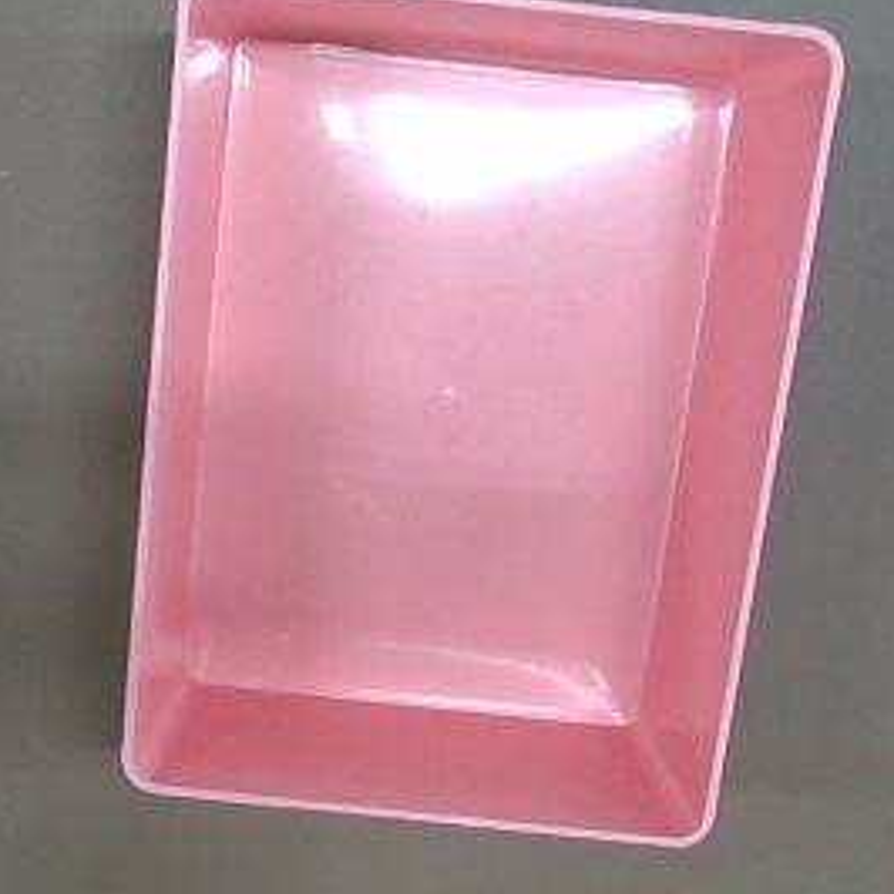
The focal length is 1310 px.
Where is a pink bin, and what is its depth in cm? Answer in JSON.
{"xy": [485, 240], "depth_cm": 57.9}
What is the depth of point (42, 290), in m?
0.59
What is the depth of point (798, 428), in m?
0.59
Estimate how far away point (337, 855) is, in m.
0.65
